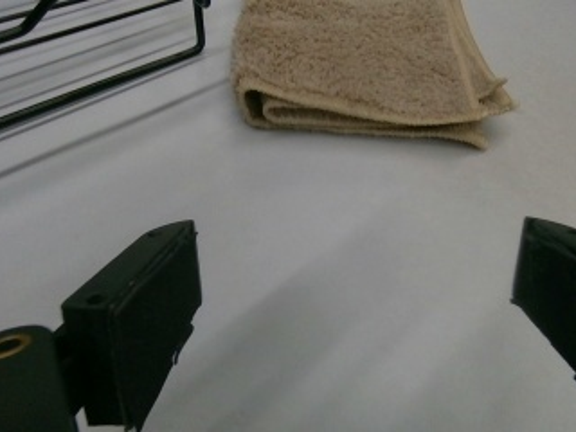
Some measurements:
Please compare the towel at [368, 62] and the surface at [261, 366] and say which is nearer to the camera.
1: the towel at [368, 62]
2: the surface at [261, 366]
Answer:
2
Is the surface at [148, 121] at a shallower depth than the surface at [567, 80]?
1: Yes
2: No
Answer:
1
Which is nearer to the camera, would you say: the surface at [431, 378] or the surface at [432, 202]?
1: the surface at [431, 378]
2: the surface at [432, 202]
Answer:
1
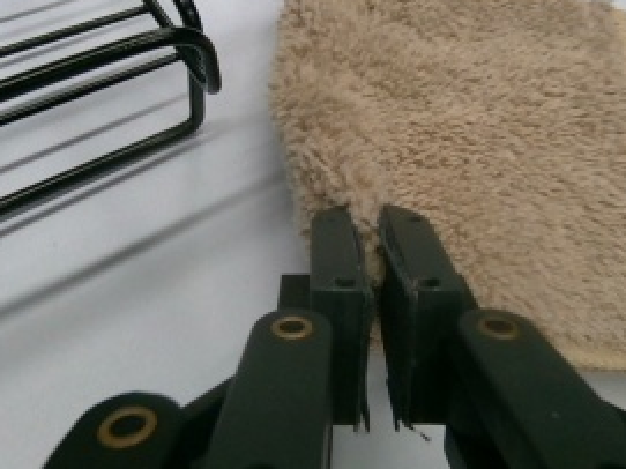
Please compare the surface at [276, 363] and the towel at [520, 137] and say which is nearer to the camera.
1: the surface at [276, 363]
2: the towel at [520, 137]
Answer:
1
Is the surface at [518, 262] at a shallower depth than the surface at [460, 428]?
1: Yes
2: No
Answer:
2
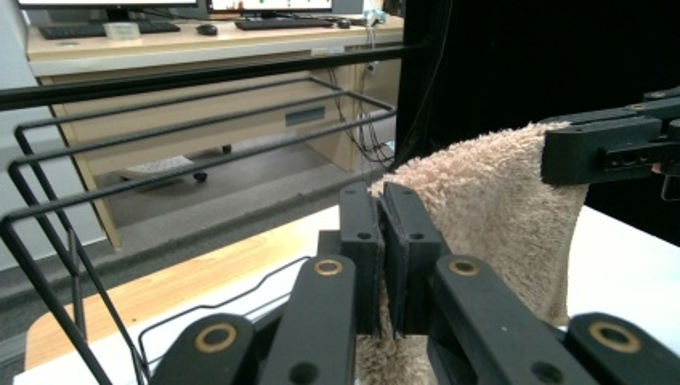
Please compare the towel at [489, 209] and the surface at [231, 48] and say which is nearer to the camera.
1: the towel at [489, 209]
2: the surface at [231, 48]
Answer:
1
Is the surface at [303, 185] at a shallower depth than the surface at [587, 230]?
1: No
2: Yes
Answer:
1
